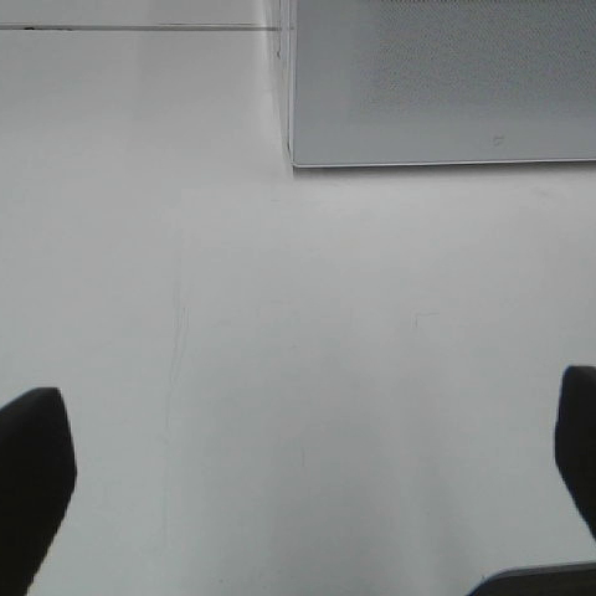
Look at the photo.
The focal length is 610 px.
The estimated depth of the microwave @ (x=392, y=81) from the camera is 46.5 cm.
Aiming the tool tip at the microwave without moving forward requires 6.2 cm right and 4.2 cm up.
